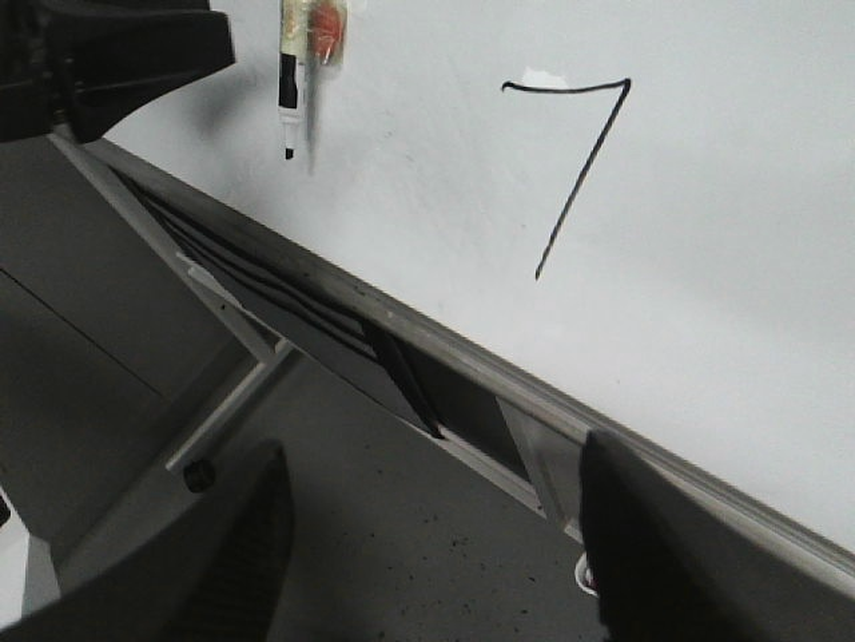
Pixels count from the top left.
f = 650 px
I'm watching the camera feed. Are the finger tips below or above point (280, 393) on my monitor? Below.
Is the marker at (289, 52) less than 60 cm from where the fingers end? Yes.
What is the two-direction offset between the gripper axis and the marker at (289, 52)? 7.4 cm to the left, then 7.4 cm up.
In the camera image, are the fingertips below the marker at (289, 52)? Yes.
